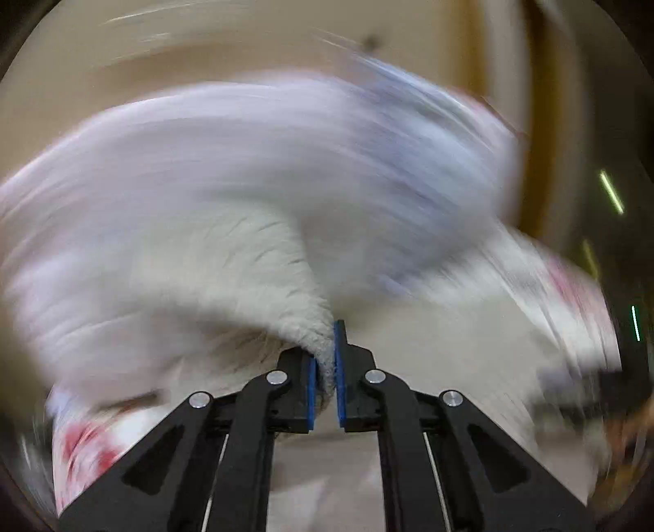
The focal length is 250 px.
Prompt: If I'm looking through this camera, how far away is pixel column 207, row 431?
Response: 56 mm, roughly.

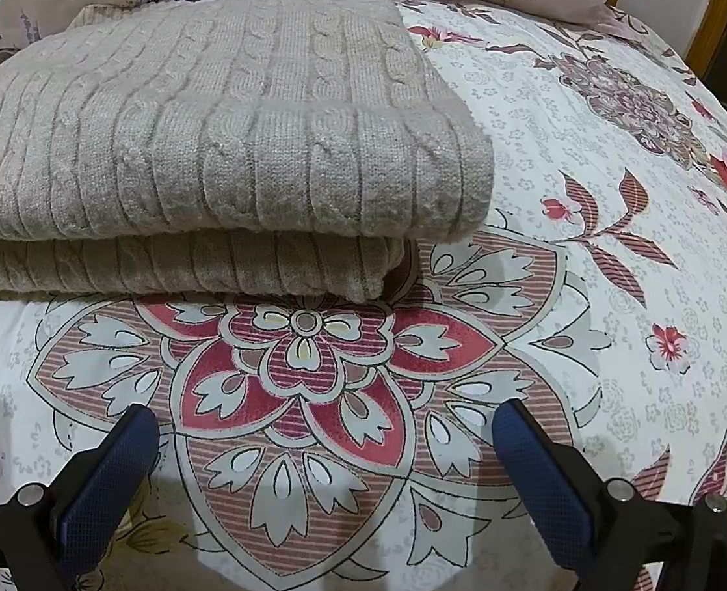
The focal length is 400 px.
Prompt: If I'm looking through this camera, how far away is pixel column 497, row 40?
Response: 216 mm, roughly.

